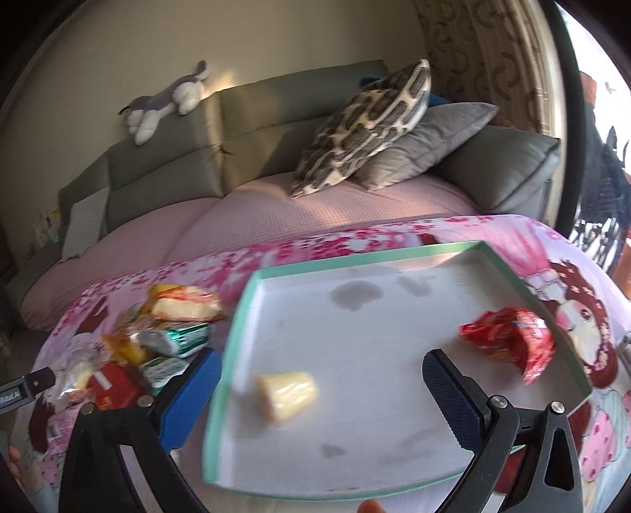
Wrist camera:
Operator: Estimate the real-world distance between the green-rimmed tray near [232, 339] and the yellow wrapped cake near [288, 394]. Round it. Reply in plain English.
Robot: About 3 in, straight-line.
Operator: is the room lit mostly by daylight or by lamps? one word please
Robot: daylight
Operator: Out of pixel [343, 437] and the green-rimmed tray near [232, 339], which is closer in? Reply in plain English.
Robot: Pixel [343, 437], I think.
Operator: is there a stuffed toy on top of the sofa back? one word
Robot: yes
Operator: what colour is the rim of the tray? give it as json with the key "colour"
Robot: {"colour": "green"}
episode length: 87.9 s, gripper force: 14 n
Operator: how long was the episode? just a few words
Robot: 87.9 s
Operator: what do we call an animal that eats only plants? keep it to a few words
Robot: a herbivore
